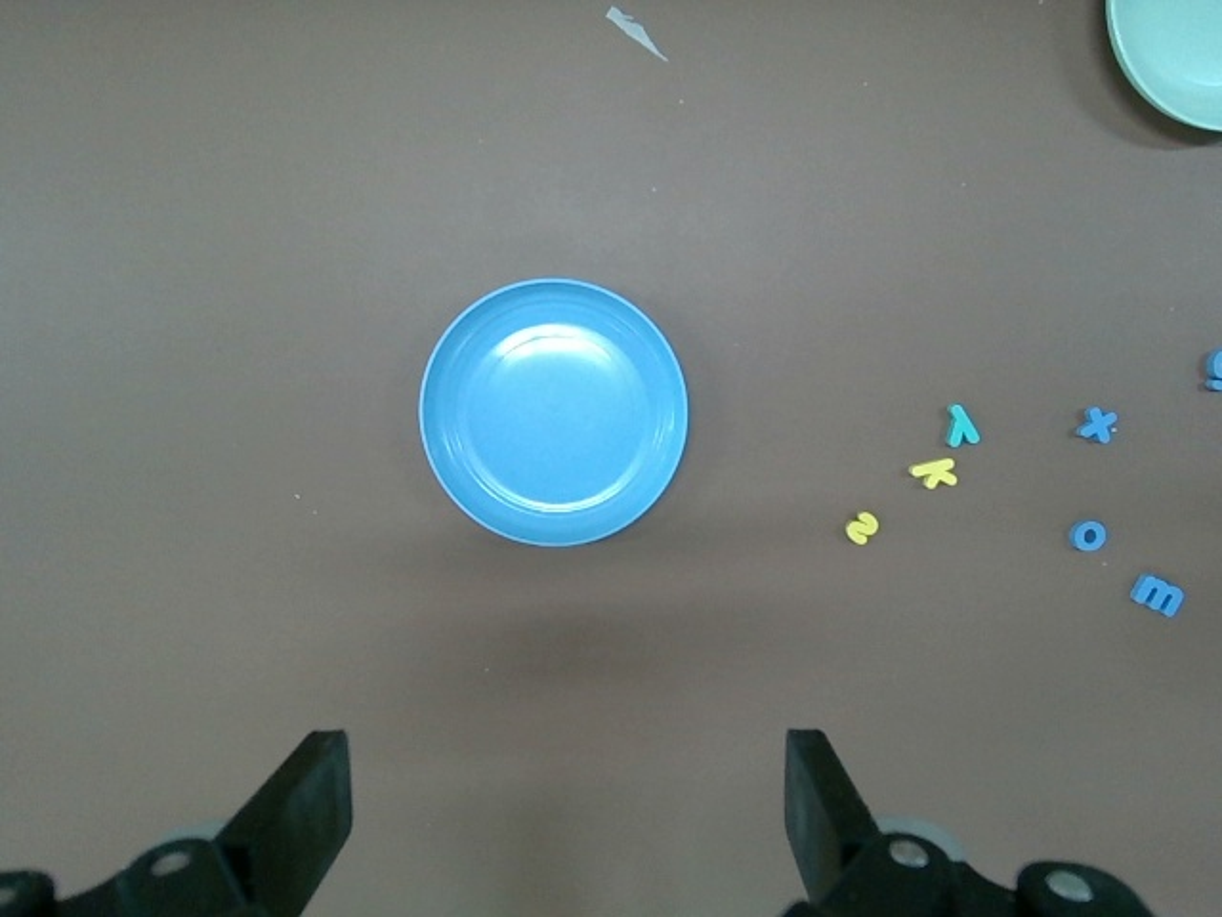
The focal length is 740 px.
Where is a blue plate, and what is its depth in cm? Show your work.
Pixel: (554, 392)
Opposite edges: (553, 279), (553, 545)
Size in the image = 545 - 279 = 266 px
Physical size ~ 19.6 cm
Depth = focal length * physical size / size in the image = 740 * 19.6 / 266 = 54.5 cm
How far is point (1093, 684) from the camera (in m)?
0.604
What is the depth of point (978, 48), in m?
0.538
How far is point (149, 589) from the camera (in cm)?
58.1
